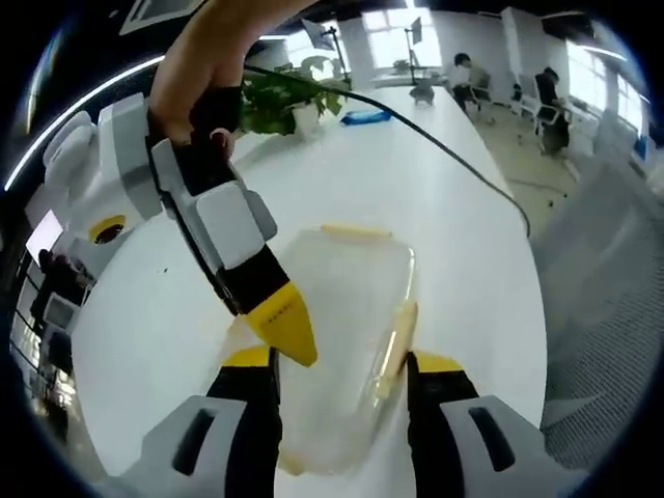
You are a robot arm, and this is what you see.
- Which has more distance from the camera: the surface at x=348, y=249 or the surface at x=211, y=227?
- The surface at x=348, y=249.
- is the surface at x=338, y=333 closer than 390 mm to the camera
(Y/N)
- Y.
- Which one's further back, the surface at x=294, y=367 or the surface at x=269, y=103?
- The surface at x=269, y=103.
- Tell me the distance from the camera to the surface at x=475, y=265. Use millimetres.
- 209 mm.
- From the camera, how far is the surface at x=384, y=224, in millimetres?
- 286 mm.
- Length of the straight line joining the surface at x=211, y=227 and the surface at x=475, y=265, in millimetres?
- 242 mm.
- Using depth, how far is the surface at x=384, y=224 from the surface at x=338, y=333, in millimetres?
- 155 mm.
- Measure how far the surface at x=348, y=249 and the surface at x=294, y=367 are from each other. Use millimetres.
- 151 mm.
